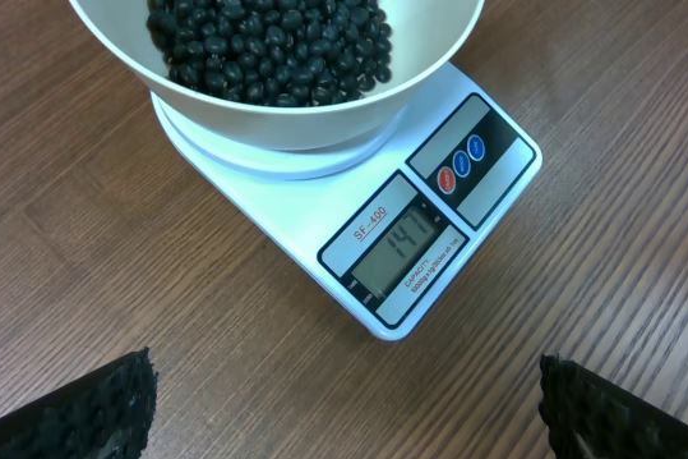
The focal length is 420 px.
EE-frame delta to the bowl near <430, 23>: right by 0.037 metres, up by 0.074 metres and forward by 0.159 metres
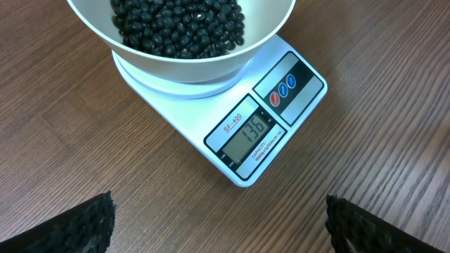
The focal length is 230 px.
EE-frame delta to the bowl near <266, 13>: right by 0.037 metres, up by 0.074 metres and forward by 0.159 metres
